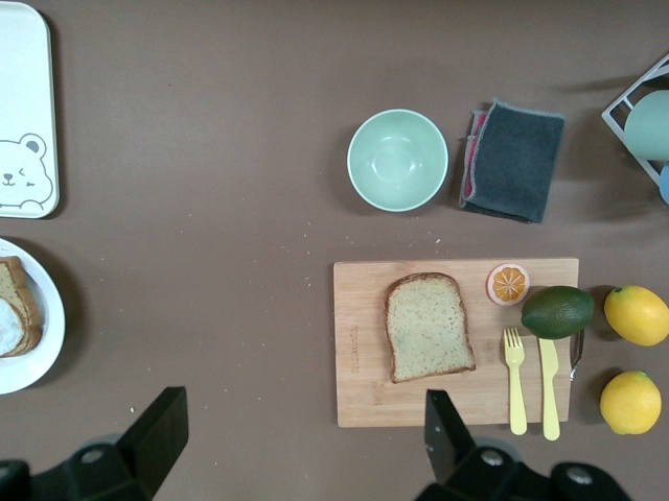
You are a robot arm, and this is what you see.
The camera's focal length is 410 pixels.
What is the distance between the cutting board at x=370, y=401 and the plate at x=19, y=371, measured point to point?
A: 93.0 cm
B: 49.6 cm
C: 14.1 cm
D: 26.4 cm
Answer: B
How wide is the bread slice at x=423, y=312 from the gripper's point of view?
A: 22.0 cm
B: 44.8 cm
C: 10.8 cm
D: 5.3 cm
Answer: C
So how far away from us is the plate at x=19, y=371 in this picture?
A: 79.6 cm
B: 56.3 cm
Answer: B
